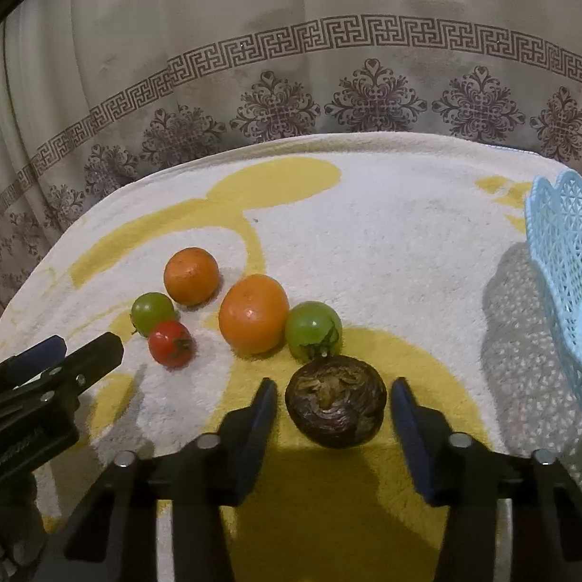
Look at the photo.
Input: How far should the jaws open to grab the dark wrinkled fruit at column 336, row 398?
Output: Just about 1.6 inches.
